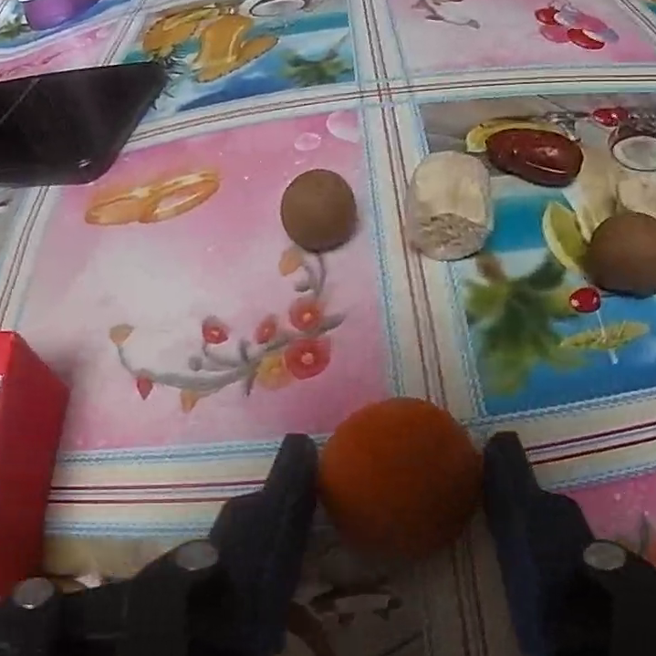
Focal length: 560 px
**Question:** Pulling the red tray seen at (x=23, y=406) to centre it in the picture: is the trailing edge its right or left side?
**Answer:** Left

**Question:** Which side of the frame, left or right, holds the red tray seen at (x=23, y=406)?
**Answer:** Left

